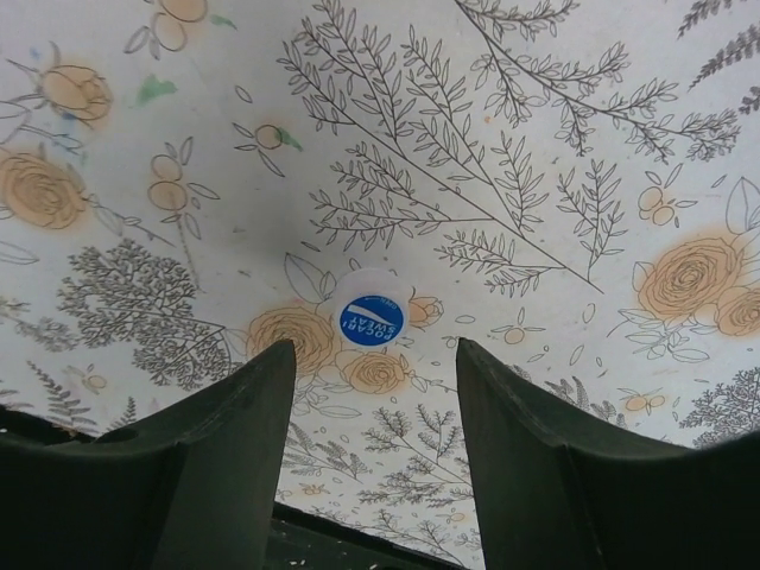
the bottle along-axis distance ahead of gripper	0.028 meters
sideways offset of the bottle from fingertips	Left: 0.002 meters
